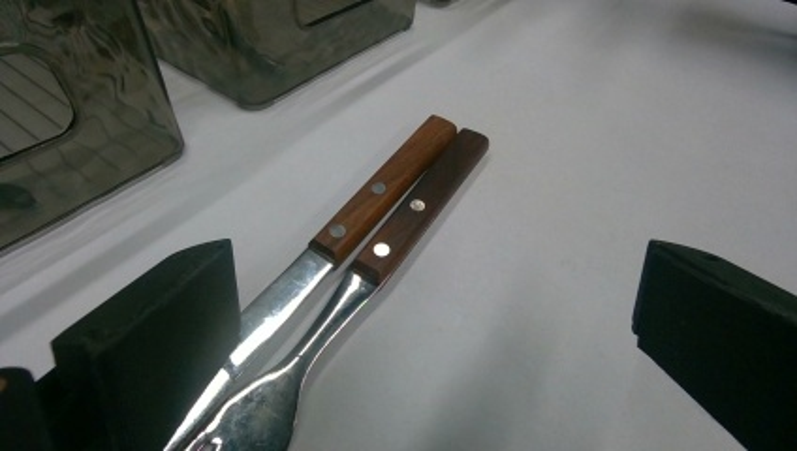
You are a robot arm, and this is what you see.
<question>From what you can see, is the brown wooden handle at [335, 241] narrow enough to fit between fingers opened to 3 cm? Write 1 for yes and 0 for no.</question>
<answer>1</answer>
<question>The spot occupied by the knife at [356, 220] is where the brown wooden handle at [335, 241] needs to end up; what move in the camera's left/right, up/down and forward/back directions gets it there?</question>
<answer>Right 0.7 cm, up 0.7 cm and forward 0.7 cm</answer>
